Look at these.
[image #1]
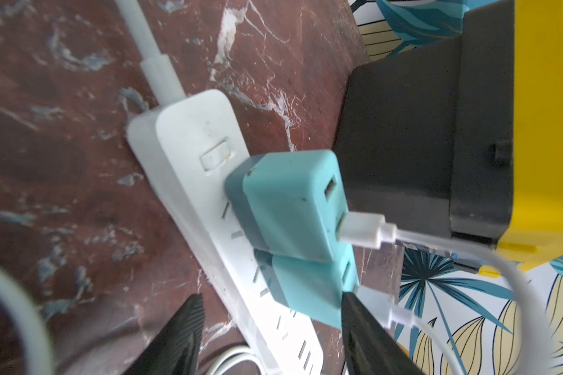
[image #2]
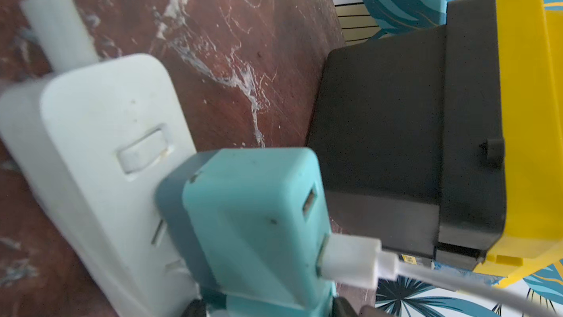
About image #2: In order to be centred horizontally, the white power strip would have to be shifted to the right.
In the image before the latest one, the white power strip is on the left.
